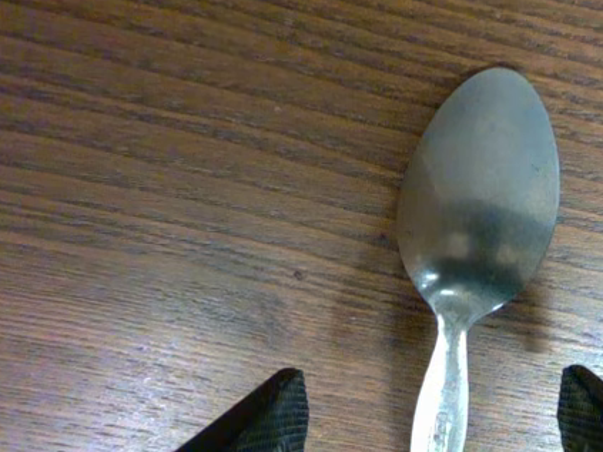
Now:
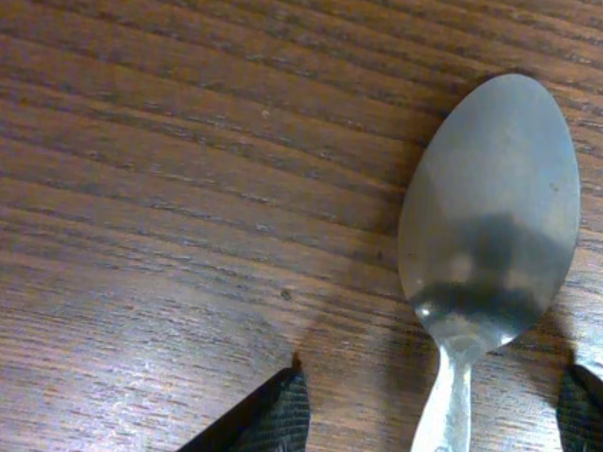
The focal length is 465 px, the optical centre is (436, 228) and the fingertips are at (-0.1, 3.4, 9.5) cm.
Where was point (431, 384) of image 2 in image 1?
[430, 355]
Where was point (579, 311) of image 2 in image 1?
[567, 285]
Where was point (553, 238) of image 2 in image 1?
[538, 215]
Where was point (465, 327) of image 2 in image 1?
[460, 301]
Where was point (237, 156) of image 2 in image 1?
[253, 149]
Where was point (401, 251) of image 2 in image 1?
[400, 232]
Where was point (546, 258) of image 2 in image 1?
[532, 233]
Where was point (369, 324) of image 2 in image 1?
[374, 300]
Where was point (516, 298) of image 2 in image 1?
[504, 273]
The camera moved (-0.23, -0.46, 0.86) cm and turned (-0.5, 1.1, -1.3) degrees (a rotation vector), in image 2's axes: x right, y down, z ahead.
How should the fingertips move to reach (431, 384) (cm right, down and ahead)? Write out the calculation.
Match in image 1: (430, 355)
Lens distortion: small
Corrected for the turn = (430, 355) rotated by (0.5, -1.1, 1.3) degrees = (418, 350)
Shift in y = 350 - 384 = -34 px
Pixels from centre = 350 - 228 = 122 px
Depth = (focal length * move down - pixels from centre * move ahead) / shift = (465 * (-0.46) - 122 * 0.86) / (-34) = (-213.9 - 104.92) / (-34) = -318.82 / (-34) = 9.4 cm
Right of the camera = (x - centre x) * depth / focal length = (431 - 436) * 9.4 / 465 = -0.1 cm
Down from the camera = (y - centre y) * depth / focal length = (384 - 228) * 9.4 / 465 = 3.2 cm
From the fingertips = (right, down, depth) - fingertips = (-0.1, 3.2, 9.4) - (-0.1, 3.4, 9.5) = (0.0, -0.2, -0.1) cm
If I closed now, would that point be between the fingertips? yes
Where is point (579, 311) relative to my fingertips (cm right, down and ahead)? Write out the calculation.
Match in image 1: (567, 285)
Lens distortion: small
Corrected for the turn = (567, 285) rotated by (0.5, -1.1, 1.3) degrees = (556, 283)
Shift in y = 283 - 311 = -28 px
Pixels from centre = 283 - 228 = 55 px
Depth = (focal length * move down - pixels from centre * move ahead) / shift = (465 * (-0.46) - 55 * 0.86) / (-28) = (-213.9 - 47.3) / (-28) = -261.2 / (-28) = 9.3 cm
Right of the camera = (x - centre x) * depth / focal length = (579 - 436) * 9.3 / 465 = 2.9 cm
Down from the camera = (y - centre y) * depth / focal length = (311 - 228) * 9.3 / 465 = 1.7 cm
From the fingertips = (right, down, depth) - fingertips = (2.9, 1.7, 9.3) - (-0.1, 3.4, 9.5) = (3.0, -1.7, -0.2) cm
If I closed now, would that point be between the fingertips? maybe
